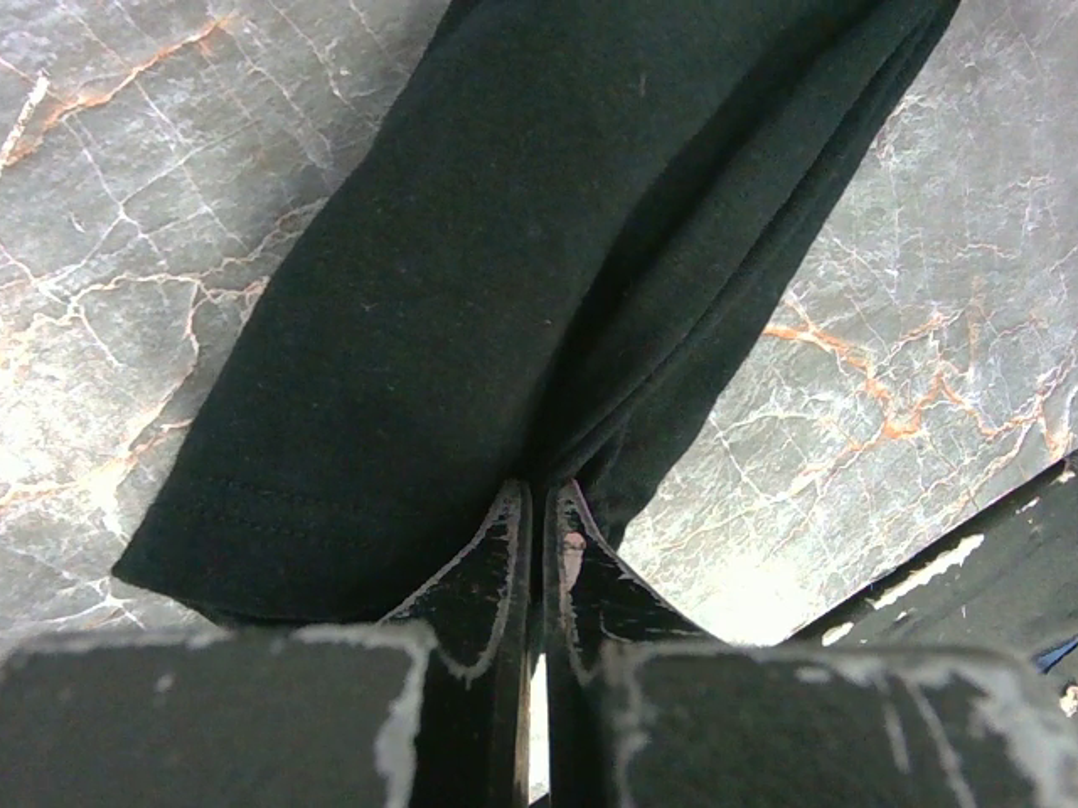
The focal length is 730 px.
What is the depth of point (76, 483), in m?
0.12
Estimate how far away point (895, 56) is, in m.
0.17
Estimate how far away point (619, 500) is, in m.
0.17
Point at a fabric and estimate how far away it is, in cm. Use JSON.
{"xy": [529, 281], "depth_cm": 14.4}
